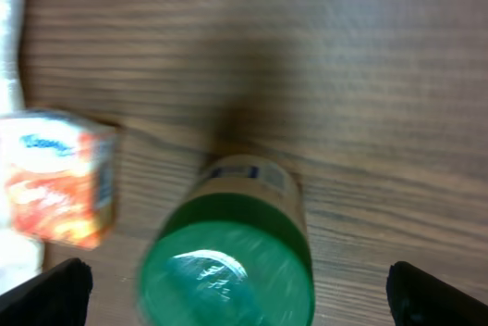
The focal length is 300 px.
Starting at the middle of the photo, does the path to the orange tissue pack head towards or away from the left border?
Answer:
towards
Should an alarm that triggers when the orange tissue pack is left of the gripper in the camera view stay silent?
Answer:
no
